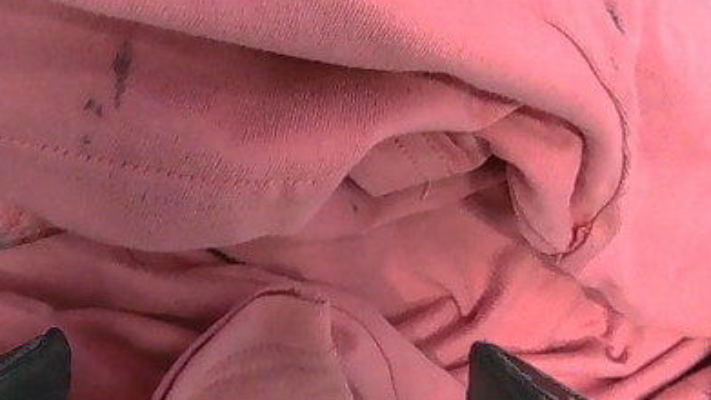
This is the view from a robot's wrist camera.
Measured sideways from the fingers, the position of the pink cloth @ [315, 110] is 0.4 inches right.
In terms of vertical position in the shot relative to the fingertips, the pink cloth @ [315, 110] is further up.
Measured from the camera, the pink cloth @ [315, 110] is 5.2 inches away.
